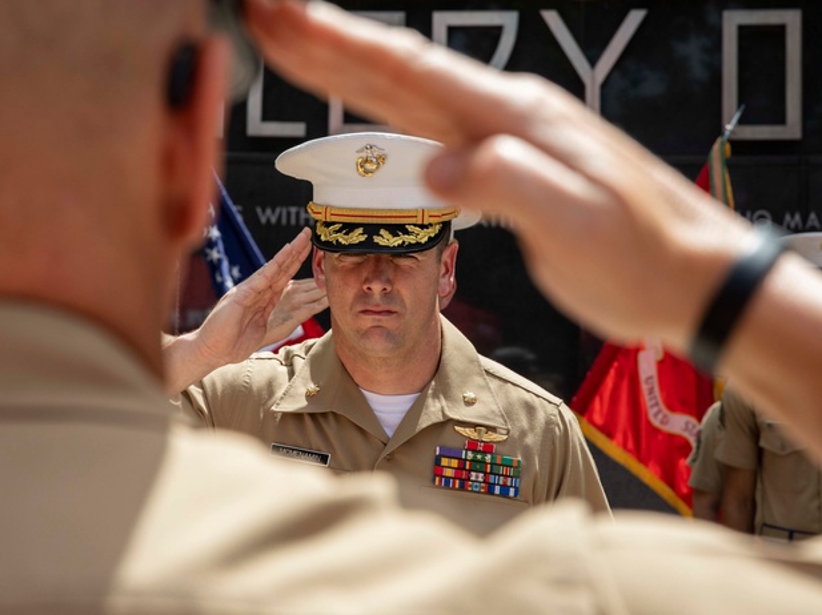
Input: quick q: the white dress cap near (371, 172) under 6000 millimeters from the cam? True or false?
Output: True.
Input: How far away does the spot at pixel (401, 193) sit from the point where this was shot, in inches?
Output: 112 inches.
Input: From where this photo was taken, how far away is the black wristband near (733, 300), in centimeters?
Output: 94 centimeters.
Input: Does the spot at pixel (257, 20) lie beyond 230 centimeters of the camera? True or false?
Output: False.
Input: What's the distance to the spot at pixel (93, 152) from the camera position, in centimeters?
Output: 91 centimeters.
